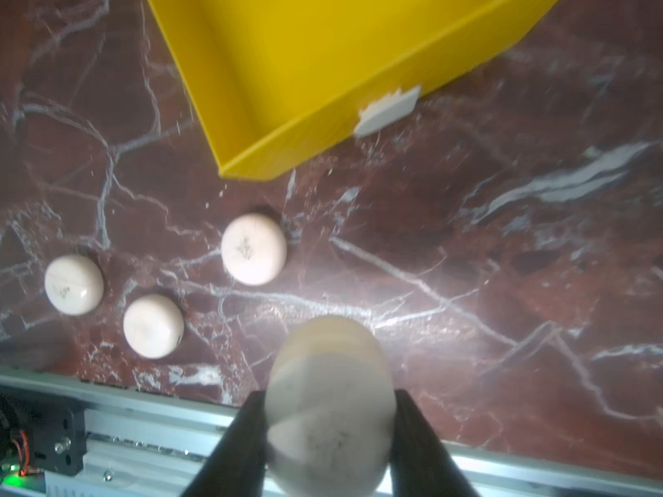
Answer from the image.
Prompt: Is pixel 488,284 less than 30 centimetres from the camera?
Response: Yes.

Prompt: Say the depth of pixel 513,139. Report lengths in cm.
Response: Approx. 18.1 centimetres.

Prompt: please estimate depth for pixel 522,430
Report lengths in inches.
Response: Approx. 8.0 inches.

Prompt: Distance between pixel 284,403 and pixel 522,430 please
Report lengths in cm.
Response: Approx. 20.8 centimetres.

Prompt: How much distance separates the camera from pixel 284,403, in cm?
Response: Approx. 8.3 centimetres.

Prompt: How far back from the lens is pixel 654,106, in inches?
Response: Approx. 6.6 inches.

